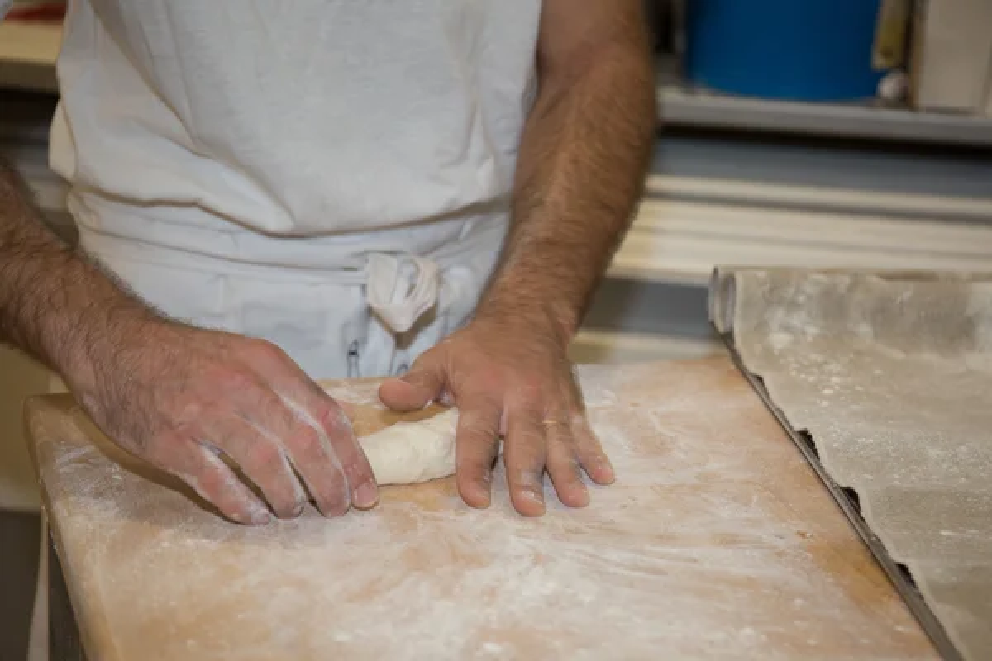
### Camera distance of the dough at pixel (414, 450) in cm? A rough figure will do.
106cm

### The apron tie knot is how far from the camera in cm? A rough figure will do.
123cm

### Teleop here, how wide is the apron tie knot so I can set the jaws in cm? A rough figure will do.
5cm

